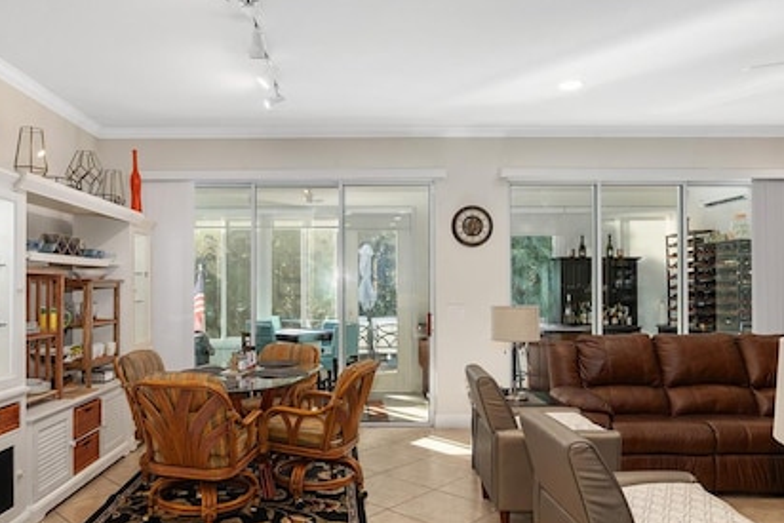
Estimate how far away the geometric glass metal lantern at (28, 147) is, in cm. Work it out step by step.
Edge pixels: (31, 125), (31, 174)
Physical size ≈ 33.2 cm
Size in the image = 174 − 125 = 49 px
Focal length ≈ 580 px
Distance from the camera = focal length × physical size ÷ size in the image = 580 × 33.2 ÷ 49 = 393.0 cm
